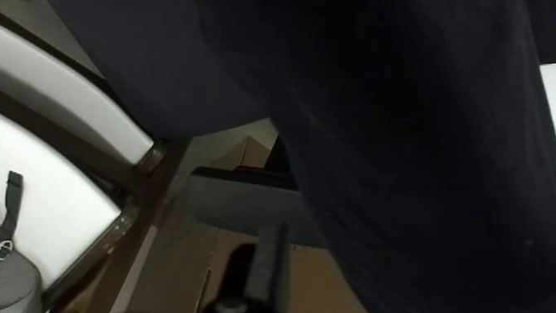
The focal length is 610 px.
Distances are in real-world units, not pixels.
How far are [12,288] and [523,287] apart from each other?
1.04m

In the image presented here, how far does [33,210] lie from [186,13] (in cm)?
43.4

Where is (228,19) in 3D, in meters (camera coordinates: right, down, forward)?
(-0.010, -0.029, 0.134)

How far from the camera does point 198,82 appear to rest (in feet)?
2.62

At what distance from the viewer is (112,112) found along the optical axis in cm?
95.8

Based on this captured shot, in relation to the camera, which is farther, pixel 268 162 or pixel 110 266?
pixel 110 266

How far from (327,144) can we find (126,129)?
85.8 cm

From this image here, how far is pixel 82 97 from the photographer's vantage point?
3.138 feet

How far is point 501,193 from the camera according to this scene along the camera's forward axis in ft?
0.50

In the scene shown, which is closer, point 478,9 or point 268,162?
point 478,9

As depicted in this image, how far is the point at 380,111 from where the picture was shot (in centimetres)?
13.8

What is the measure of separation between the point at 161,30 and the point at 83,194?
0.29 metres

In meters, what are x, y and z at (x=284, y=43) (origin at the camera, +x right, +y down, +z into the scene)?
(0.002, -0.024, 0.132)

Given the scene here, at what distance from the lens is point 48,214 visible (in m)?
0.96

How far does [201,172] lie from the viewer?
75.6 centimetres

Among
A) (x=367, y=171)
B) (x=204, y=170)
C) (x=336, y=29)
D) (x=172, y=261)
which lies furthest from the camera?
(x=172, y=261)

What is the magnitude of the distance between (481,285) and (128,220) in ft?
2.65

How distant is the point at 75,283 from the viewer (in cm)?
106.5

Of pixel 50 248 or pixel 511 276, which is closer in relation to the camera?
pixel 511 276

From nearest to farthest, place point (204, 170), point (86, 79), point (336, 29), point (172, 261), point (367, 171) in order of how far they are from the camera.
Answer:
point (336, 29) < point (367, 171) < point (204, 170) < point (86, 79) < point (172, 261)

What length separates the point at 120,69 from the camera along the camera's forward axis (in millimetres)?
855

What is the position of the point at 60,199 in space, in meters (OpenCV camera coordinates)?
(-0.318, 0.064, 0.930)

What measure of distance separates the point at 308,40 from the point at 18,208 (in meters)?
0.94
